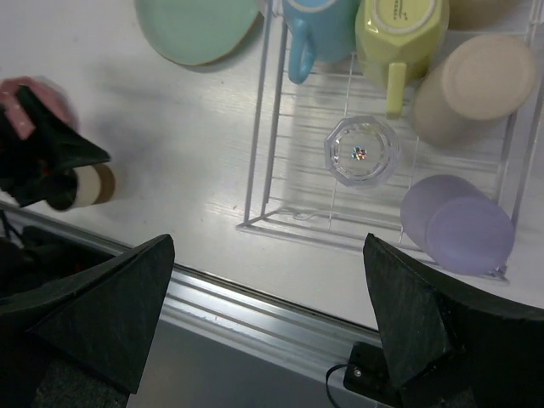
**Question:** If the camera photo were rotated 180 degrees, which side of the blue cup near 321,25 would the tan cup near 486,80 appear on: left or right?
**Answer:** left

**Question:** A gripper sweeps horizontally across the image from the right edge to the left edge. Which does it pass first, the tan cup near 486,80 or the yellow cup near 399,33?
**Answer:** the tan cup

**Question:** Would the yellow cup near 399,33 be right of centre in a horizontally flipped copy of this image?
**Answer:** no

**Question:** Would packing the blue cup near 321,25 away shrink the tally of items right of the gripper in the camera's view?
**Answer:** yes

